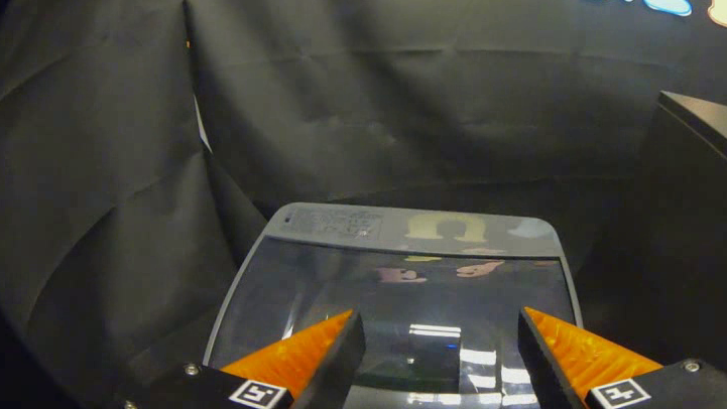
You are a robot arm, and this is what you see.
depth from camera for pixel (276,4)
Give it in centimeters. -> Its depth is about 54.5 cm.
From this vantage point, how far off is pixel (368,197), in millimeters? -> That's 820 mm.
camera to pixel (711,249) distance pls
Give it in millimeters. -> 142 mm.
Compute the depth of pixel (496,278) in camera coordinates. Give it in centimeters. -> Maybe 32.6 cm.
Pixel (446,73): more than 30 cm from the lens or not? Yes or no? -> yes
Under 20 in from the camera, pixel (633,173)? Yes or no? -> yes
